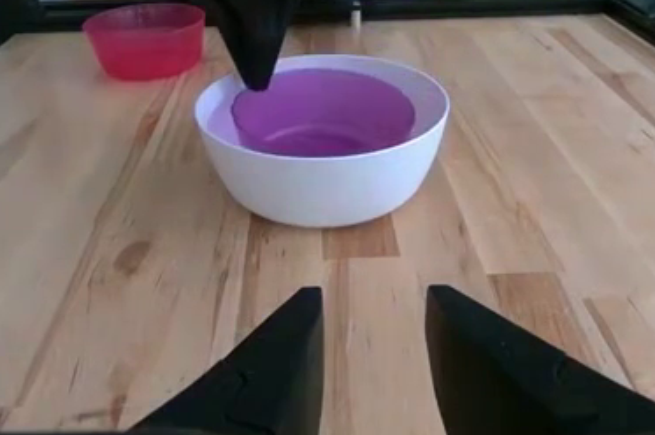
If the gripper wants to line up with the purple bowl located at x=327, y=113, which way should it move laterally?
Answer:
left
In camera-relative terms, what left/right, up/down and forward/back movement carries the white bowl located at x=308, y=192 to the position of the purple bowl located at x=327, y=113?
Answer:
right by 0.011m; up by 0.063m; forward by 0.105m
